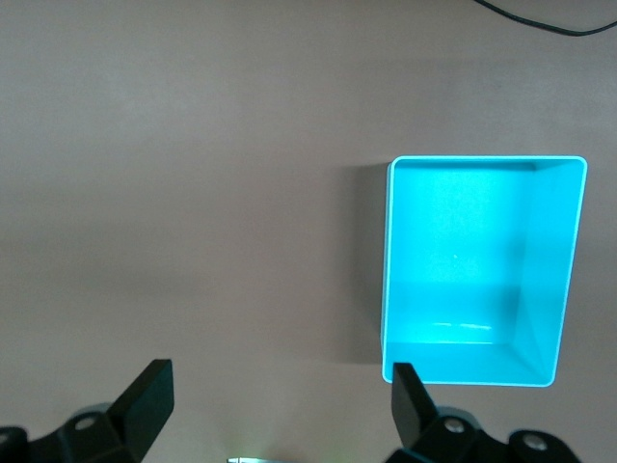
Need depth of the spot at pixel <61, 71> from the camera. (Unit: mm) 529
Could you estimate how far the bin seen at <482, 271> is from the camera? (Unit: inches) 22.0
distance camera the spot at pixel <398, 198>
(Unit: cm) 53.9
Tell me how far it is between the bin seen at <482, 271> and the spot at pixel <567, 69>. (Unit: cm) 29.4
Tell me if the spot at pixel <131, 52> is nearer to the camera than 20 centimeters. no
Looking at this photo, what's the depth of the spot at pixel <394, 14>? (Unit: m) 0.489
